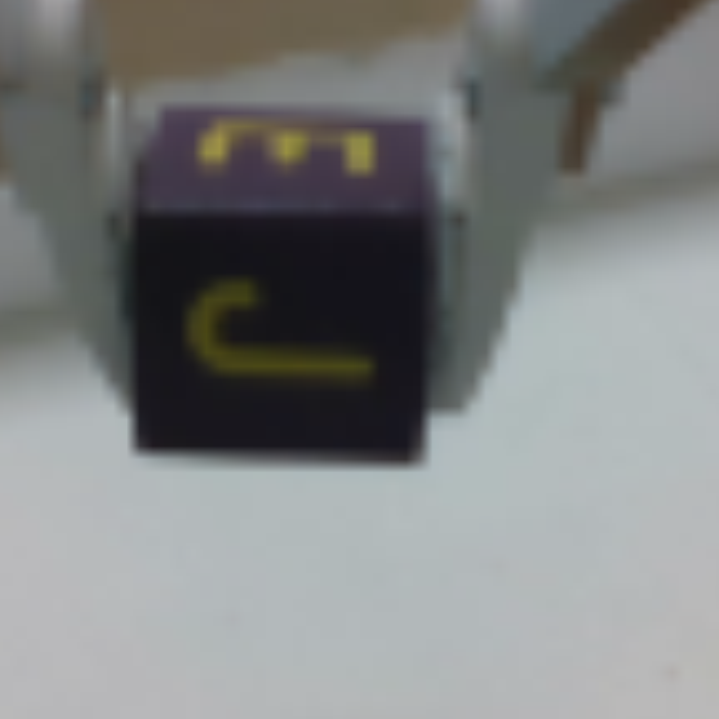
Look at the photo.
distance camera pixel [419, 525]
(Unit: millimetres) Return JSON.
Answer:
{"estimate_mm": 304}
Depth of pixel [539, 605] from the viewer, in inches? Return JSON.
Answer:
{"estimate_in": 11.3}
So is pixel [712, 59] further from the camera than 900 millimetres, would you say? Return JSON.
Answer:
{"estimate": false}
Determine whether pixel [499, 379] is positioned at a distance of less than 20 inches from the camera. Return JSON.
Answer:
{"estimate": true}
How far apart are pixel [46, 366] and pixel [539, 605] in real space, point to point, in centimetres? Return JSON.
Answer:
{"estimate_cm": 13.5}
